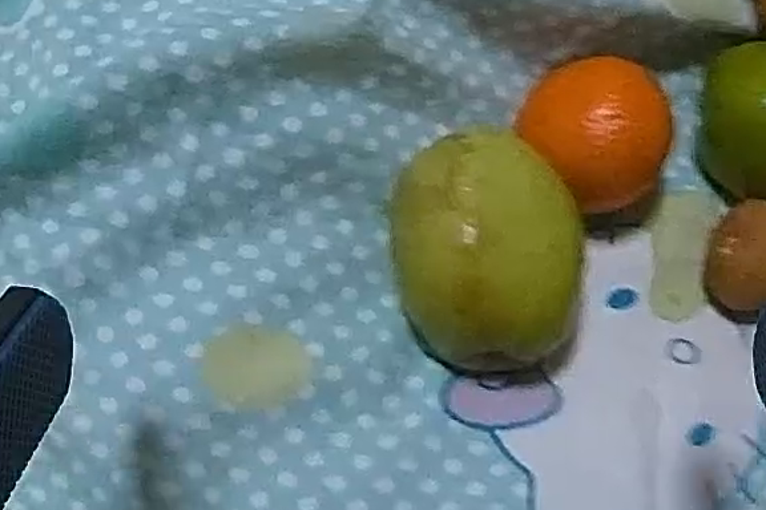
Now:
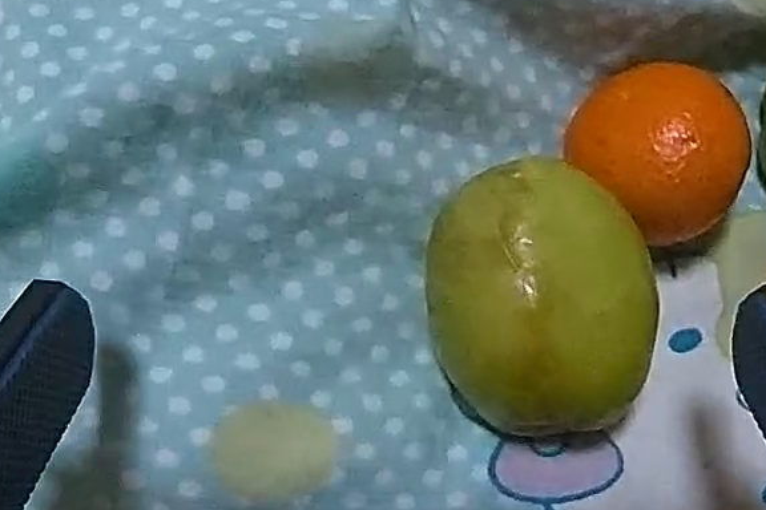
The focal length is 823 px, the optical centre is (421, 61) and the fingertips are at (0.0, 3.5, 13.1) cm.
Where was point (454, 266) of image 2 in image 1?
[410, 216]
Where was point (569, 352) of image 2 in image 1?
[501, 283]
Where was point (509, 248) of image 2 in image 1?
[452, 194]
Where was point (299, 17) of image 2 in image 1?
[289, 10]
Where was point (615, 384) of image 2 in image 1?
[542, 317]
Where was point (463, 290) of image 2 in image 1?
[417, 237]
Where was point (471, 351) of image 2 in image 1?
[422, 286]
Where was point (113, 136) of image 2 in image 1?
[135, 99]
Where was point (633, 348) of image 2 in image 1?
[559, 286]
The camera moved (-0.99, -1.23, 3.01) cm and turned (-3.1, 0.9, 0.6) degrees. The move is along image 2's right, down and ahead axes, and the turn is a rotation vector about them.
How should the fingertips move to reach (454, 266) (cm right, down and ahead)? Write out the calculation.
In image 1: (410, 216)
Lens distortion: small
Without the rotation = (410, 216) rotated by (3.1, -0.9, -0.6) degrees = (399, 171)
Shift in y = 171 - 266 = -95 px
Pixels from centre = 171 - 61 = 110 px
Depth = (focal length * move down - pixels from centre * move ahead) / shift = (823 * (-1.23) - 110 * 3.01) / (-95) = (-1012.29 - 331.1) / (-95) = -1343.39 / (-95) = 14.1 cm
Right of the camera = (x - centre x) * depth / focal length = (454 - 421) * 14.1 / 823 = 0.6 cm
Down from the camera = (y - centre y) * depth / focal length = (266 - 61) * 14.1 / 823 = 3.5 cm
Offset = (right, down, depth) - fingertips = (0.6, 3.5, 14.1) - (0.0, 3.5, 13.1) = (0.6, 0.0, 1.0) cm
If I closed now, would that point be between the fingertips? maybe
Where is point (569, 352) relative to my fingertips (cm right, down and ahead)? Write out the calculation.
In image 1: (501, 283)
Lens distortion: too large to triangulate
Depth by eye: about 12.3 cm
Right of the camera: about 2.3 cm
Down from the camera: about 4.6 cm
Offset = (right, down, depth) - fingertips = (2.3, 4.6, 12.3) - (0.0, 3.5, 13.1) = (2.3, 1.1, -0.8) cm
If I closed now, would that point be between the fingertips? maybe
